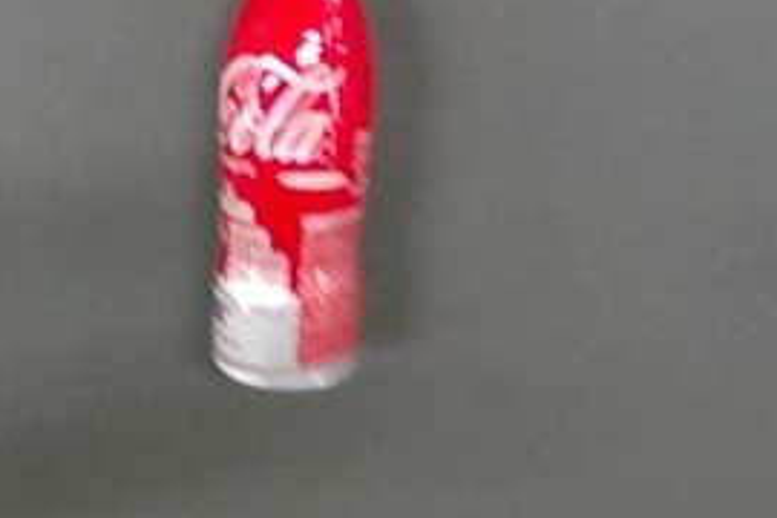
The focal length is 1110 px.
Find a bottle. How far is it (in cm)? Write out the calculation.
Position in the image: (300, 50)
Opposite edges: (219, 108), (371, 112)
Span in the image = √((371 − 219)² + (112 − 108)²) = 152 px
Physical span ≈ 5.0 cm
Distance from the camera = focal length × physical span / span in the image = 1110 × 5.0 / 152 = 36.5 cm
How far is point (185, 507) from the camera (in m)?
0.45
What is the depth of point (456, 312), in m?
0.43
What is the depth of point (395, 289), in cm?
43.0
